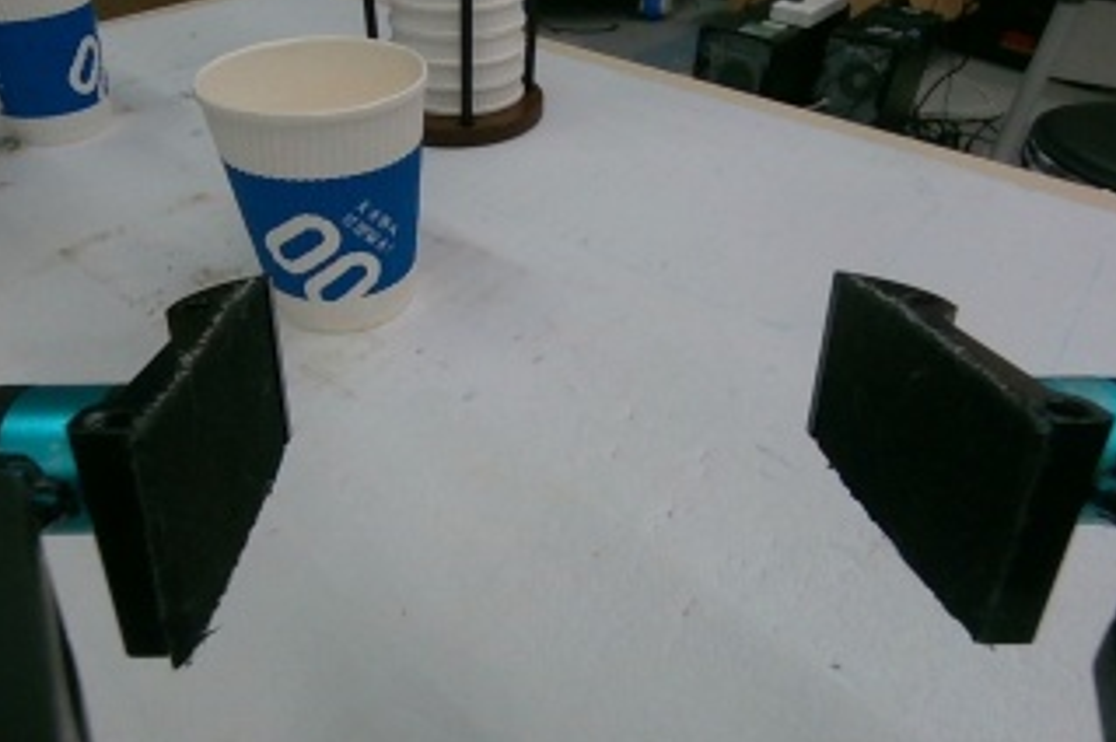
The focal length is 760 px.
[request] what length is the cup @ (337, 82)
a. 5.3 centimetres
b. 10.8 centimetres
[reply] b. 10.8 centimetres
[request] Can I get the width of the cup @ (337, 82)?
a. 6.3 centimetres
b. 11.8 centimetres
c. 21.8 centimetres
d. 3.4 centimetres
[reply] a. 6.3 centimetres
